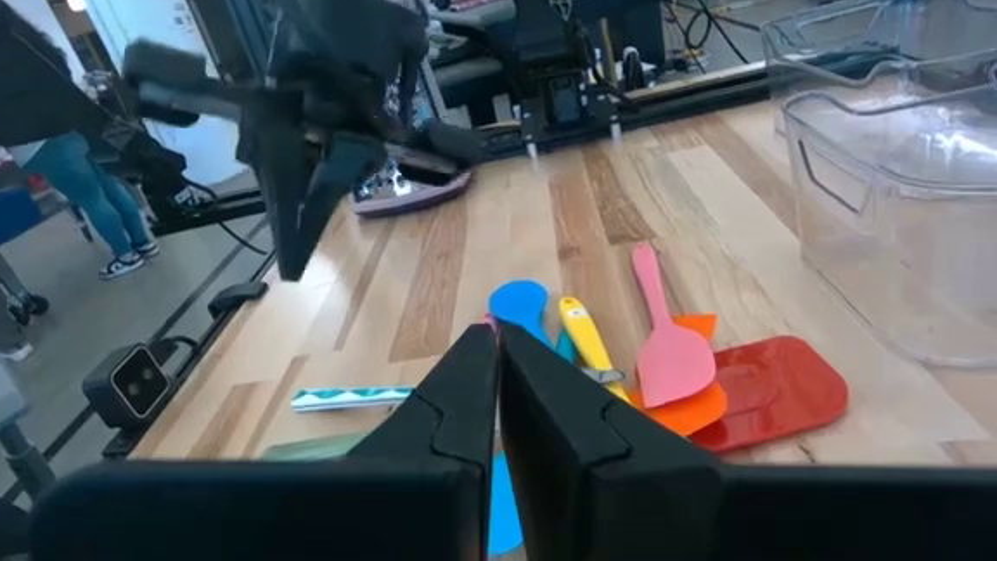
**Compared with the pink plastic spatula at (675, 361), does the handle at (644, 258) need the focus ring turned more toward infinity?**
yes

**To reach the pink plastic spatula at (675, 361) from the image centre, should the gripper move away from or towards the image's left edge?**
away from

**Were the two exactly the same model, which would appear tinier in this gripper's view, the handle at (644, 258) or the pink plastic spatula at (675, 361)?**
the handle

